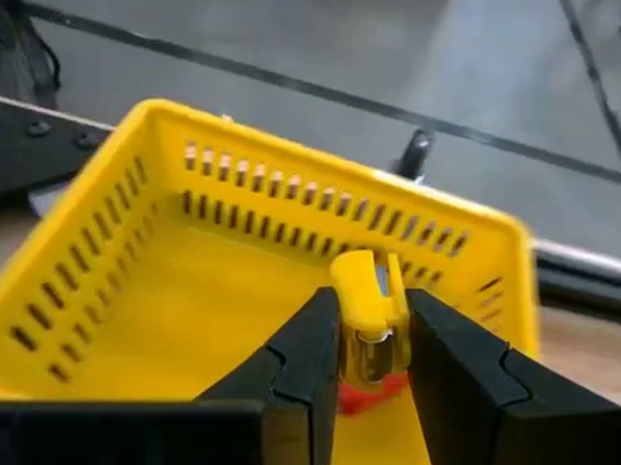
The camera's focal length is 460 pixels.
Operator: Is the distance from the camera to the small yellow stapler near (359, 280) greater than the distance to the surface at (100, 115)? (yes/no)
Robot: No
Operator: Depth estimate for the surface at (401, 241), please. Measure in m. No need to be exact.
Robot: 0.19m from the camera.
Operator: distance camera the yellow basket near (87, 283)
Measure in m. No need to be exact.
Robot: It's roughly 0.16m from the lens.
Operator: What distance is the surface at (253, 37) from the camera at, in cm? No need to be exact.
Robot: The depth is 184cm.
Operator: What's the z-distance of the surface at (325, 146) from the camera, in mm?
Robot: The surface at (325, 146) sits about 1543mm away.
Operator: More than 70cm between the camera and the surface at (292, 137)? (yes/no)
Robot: Yes
